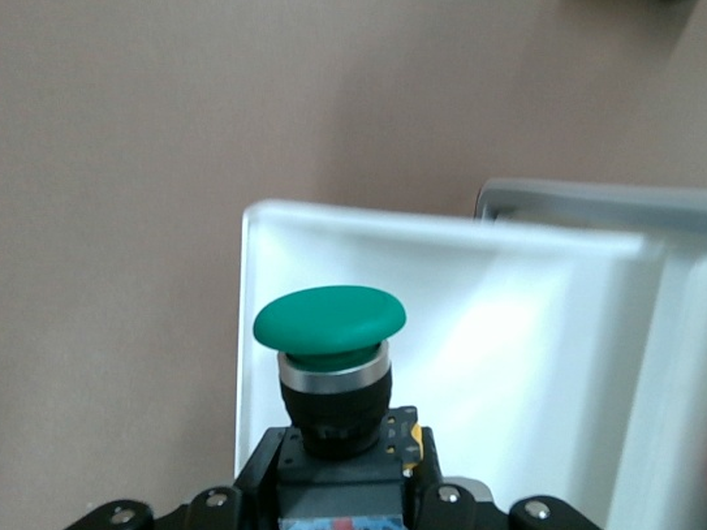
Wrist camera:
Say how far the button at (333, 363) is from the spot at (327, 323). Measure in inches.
They're about 0.4 inches apart.
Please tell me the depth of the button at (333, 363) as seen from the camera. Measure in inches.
It's about 4.8 inches away.
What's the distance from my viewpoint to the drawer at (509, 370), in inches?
About 10.0 inches.
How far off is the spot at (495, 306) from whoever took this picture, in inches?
9.7 inches.
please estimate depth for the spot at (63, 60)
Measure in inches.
The spot at (63, 60) sits about 9.7 inches away.
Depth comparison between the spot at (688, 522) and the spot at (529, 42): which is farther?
Probably the spot at (529, 42).
